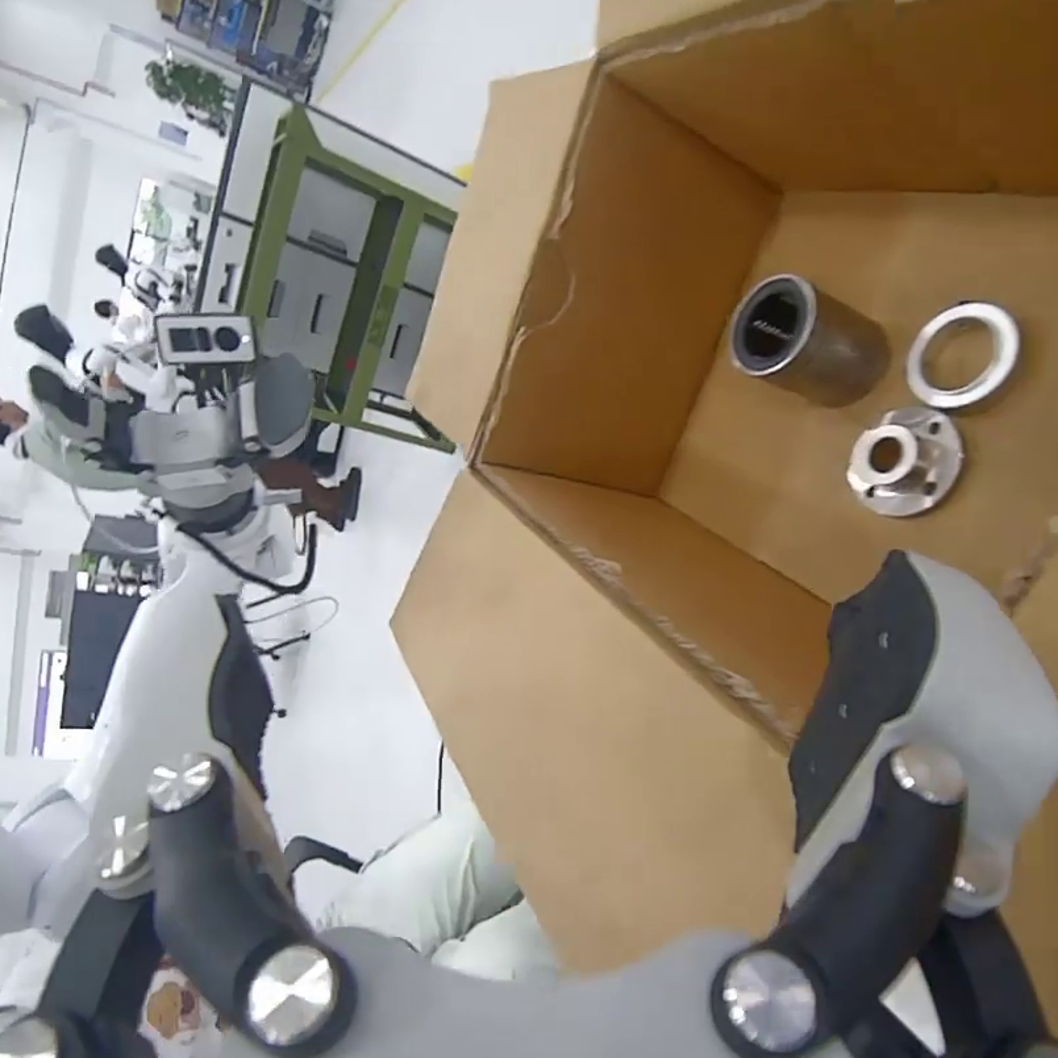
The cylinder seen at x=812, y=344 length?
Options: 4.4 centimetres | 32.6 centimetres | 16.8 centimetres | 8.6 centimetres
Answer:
8.6 centimetres
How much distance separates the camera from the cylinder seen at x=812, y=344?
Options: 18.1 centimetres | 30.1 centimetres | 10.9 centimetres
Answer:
30.1 centimetres
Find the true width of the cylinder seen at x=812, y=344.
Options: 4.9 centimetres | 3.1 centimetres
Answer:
4.9 centimetres
